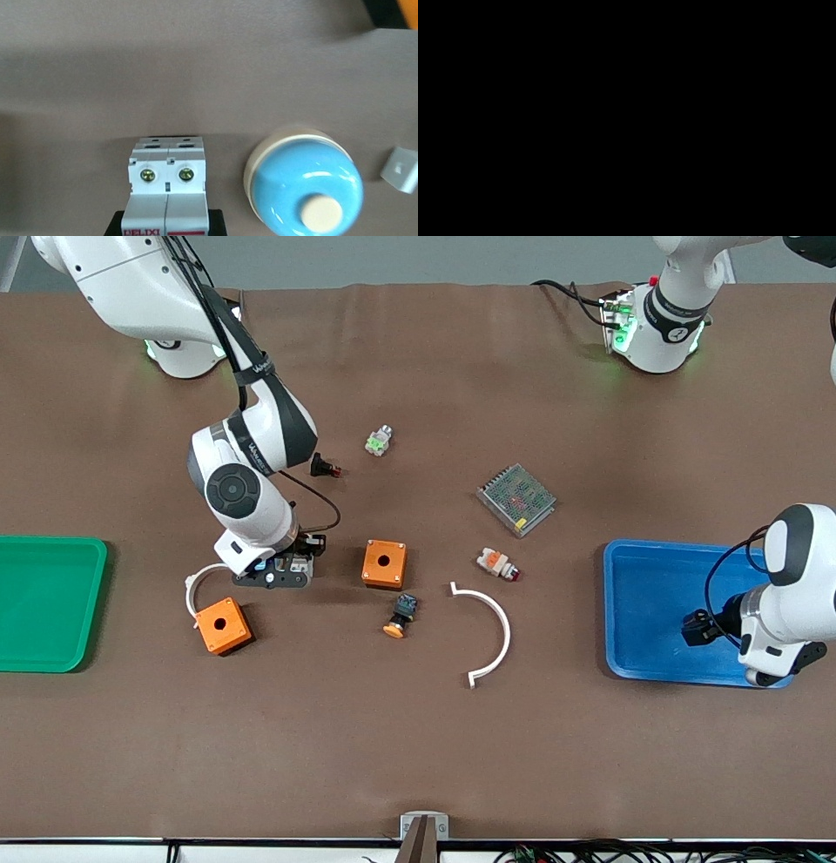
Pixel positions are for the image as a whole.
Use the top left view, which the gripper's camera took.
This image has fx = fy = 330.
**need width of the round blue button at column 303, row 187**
~0.065 metres

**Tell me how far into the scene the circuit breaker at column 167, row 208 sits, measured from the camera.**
~0.143 metres

